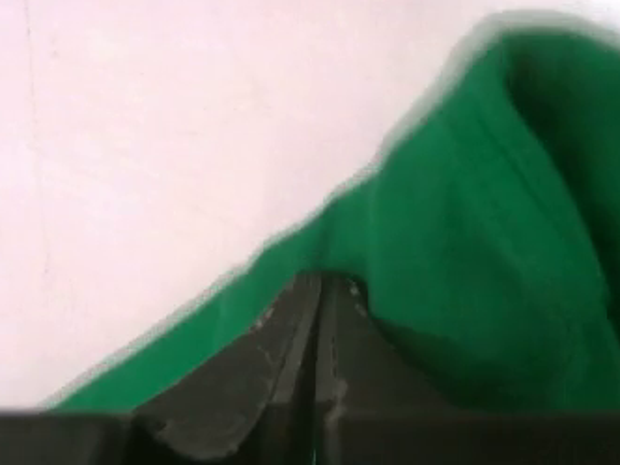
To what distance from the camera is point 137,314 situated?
0.206 metres

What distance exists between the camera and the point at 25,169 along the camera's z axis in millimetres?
226

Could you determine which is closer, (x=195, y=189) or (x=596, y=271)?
(x=596, y=271)

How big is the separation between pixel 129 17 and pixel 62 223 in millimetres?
67

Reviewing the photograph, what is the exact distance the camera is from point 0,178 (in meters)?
0.235

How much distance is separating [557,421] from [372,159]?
0.119 metres

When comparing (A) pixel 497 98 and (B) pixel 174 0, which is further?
(B) pixel 174 0

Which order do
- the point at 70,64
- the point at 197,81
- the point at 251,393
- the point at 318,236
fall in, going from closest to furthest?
1. the point at 251,393
2. the point at 318,236
3. the point at 197,81
4. the point at 70,64

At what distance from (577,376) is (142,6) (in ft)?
0.438

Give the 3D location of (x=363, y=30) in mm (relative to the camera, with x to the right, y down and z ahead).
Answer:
(11, -41, 147)

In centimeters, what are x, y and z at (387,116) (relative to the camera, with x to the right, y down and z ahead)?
(1.6, -2.4, 14.7)

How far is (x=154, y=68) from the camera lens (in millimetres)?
185

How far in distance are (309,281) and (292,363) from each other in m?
0.043

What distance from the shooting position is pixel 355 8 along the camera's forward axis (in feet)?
0.482

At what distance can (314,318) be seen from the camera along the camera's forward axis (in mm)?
116

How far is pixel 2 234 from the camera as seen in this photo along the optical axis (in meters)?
0.240

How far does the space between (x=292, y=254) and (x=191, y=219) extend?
38 mm

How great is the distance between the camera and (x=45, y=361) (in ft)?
0.778

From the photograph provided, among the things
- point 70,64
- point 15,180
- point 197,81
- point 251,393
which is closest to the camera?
point 251,393

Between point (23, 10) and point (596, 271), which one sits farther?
point (23, 10)

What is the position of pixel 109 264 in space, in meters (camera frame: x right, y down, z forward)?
(-0.056, 0.009, 0.209)

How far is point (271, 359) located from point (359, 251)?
62 millimetres

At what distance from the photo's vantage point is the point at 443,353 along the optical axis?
0.144 metres
